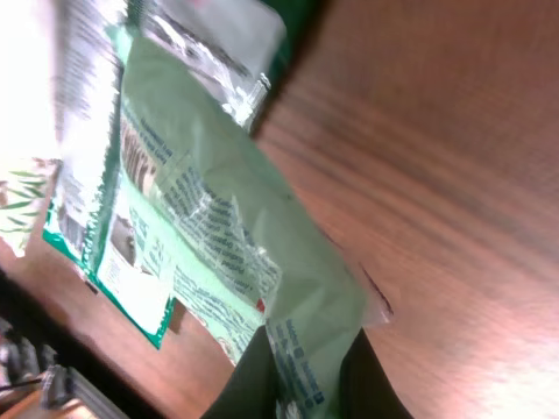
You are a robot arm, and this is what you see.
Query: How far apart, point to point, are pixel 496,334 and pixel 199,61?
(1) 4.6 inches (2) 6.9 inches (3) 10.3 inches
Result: (2)
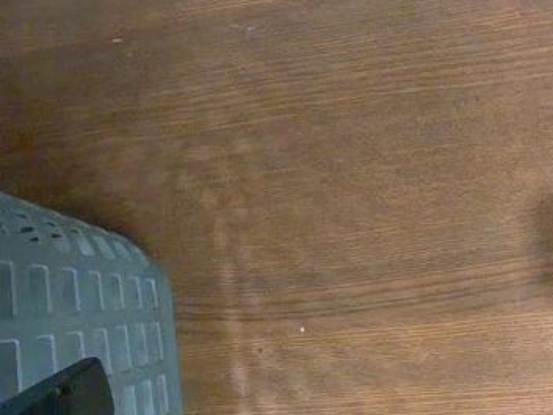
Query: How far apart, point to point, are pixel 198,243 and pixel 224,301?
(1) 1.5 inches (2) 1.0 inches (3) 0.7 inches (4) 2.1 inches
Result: (4)
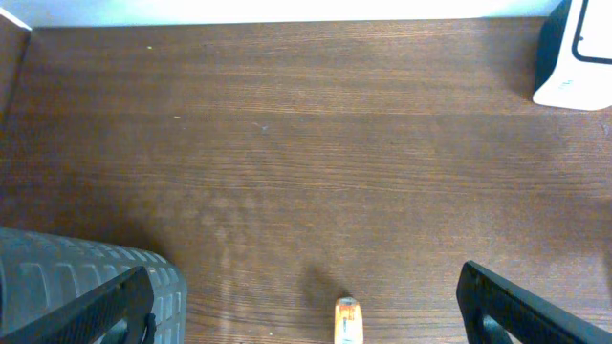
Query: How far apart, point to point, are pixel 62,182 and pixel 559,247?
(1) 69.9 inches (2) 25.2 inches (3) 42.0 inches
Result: (2)
